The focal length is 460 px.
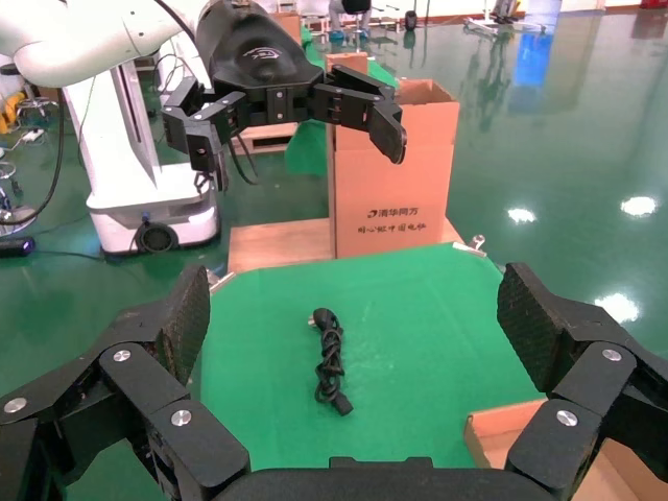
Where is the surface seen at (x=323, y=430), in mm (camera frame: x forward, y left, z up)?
(633, 15, -252)

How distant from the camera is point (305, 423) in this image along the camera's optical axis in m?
0.644

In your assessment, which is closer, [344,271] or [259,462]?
[259,462]

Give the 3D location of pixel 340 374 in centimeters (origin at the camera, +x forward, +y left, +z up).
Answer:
(70.4, -1.0, -19.2)

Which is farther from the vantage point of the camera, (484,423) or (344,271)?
(344,271)

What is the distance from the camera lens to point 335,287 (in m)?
0.901

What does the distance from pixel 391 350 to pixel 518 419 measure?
8.52 inches

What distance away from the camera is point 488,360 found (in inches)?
28.75

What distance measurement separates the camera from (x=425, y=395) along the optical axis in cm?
67.7

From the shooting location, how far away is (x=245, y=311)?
0.849 meters

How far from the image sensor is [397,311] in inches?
32.90

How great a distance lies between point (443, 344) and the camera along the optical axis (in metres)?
0.762

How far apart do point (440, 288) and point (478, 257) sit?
0.461ft

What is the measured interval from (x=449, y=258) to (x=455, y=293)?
119 millimetres

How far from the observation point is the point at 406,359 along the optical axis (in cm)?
73.8

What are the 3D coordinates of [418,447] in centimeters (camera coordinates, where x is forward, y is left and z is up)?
(60.7, -11.3, -26.4)

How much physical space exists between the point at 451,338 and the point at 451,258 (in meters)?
0.243

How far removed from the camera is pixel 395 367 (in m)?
0.722

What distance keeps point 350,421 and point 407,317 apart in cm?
24.0

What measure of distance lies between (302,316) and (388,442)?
28.8 cm
